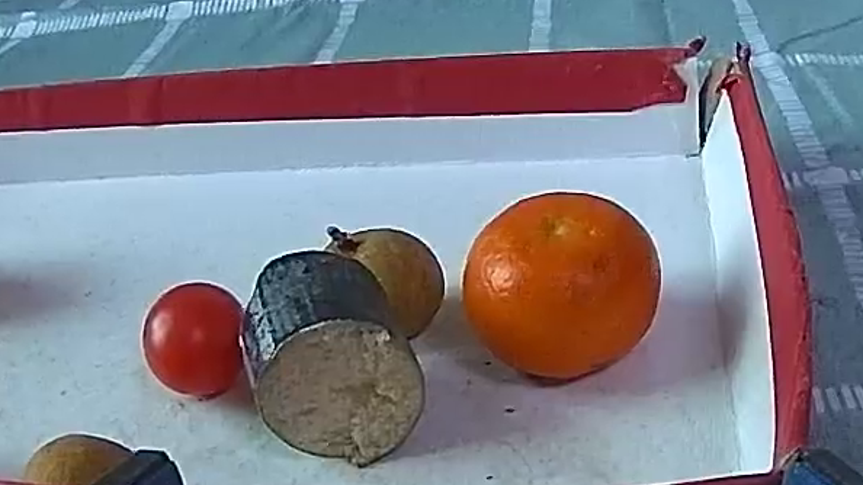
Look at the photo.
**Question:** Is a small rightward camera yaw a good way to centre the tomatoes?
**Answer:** No

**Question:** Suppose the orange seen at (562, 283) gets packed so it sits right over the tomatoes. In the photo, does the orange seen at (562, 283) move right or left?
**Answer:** Left

